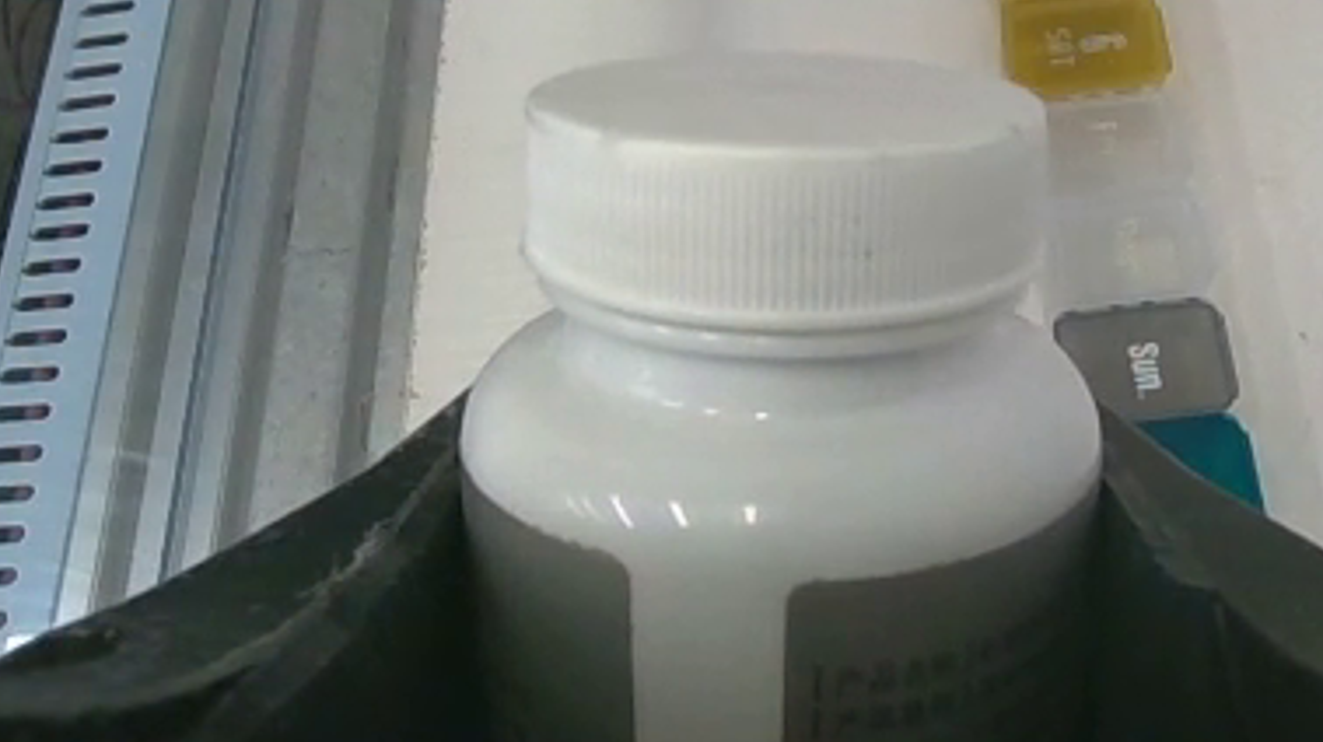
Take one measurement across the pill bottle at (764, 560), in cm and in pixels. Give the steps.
Physical span ≈ 4.6 cm
Edge pixels: (474, 560), (1086, 560)
Span in pixels = 1086 - 474 = 612 px
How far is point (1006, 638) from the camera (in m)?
0.097
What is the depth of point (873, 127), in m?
0.092
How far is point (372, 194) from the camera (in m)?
0.388
